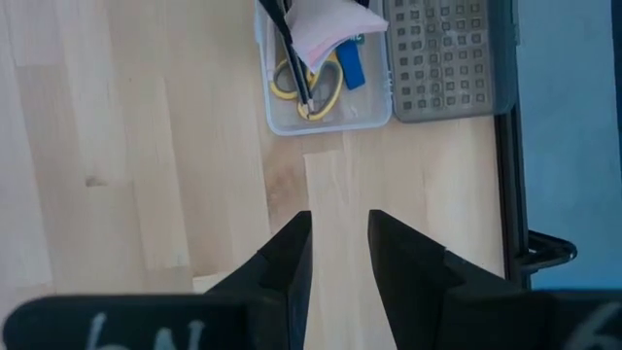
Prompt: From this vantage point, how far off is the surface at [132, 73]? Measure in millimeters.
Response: It's 332 mm away.

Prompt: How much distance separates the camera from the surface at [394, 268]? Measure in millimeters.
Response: About 82 mm from the camera.

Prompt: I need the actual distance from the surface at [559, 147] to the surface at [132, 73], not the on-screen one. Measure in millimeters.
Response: Straight line: 1532 mm.

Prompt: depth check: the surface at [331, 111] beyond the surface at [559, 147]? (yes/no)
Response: No

